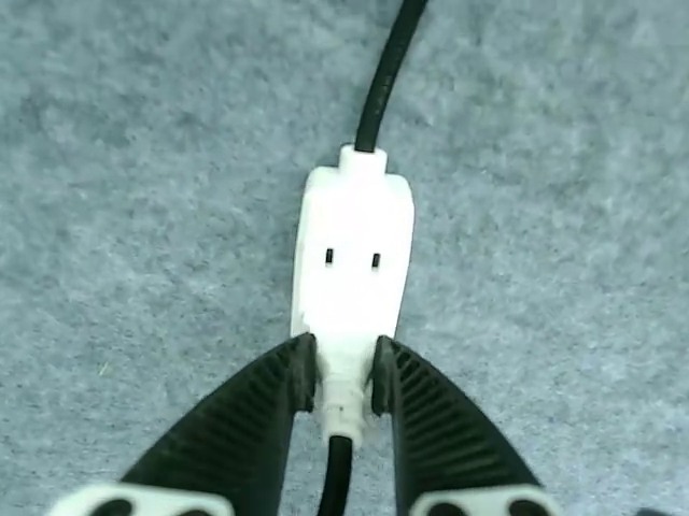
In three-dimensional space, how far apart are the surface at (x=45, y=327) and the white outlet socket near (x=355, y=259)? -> approx 112 mm
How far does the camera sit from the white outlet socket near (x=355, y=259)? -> 119 mm from the camera.
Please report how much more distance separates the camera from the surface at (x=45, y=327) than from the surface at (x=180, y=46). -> Around 44 mm, I think.
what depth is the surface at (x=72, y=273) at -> 150 mm from the camera.
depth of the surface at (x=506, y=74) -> 117 mm or so.
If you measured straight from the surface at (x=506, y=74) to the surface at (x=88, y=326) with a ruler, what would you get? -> ~147 mm
